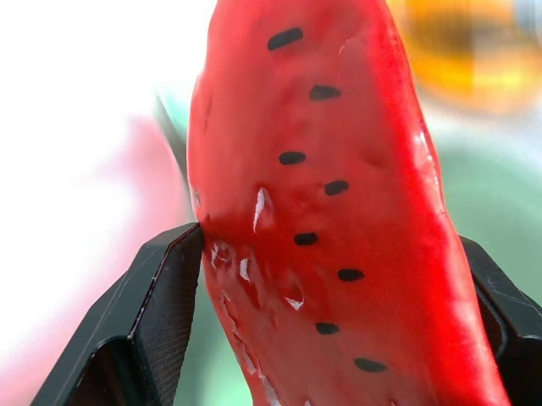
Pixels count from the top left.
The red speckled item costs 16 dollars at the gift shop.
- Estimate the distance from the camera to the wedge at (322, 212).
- 0.063m
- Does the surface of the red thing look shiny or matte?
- shiny
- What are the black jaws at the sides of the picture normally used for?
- gripping and holding things
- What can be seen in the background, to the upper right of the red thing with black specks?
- a blurry orange object
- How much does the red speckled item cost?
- 16 dollars
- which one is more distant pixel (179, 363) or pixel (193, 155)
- Pixel (193, 155)
